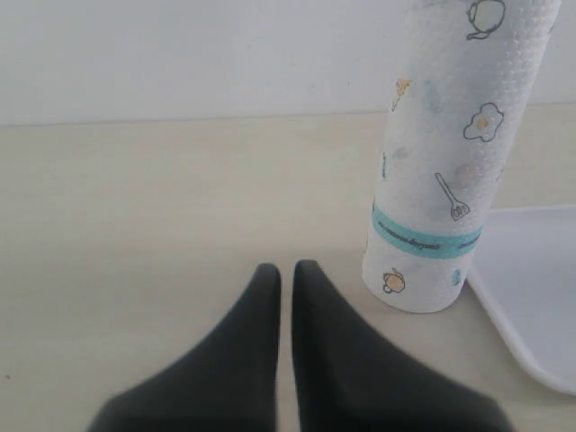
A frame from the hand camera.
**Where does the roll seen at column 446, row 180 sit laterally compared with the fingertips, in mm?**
right: 97 millimeters

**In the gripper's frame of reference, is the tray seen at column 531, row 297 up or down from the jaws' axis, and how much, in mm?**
down: 124 millimeters

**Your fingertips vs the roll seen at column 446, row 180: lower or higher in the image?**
lower

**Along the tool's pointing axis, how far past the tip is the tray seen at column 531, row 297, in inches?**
around 7.8 inches

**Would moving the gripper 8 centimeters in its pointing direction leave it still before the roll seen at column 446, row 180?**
yes

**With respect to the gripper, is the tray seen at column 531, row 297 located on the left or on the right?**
right

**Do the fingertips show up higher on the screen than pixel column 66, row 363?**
yes

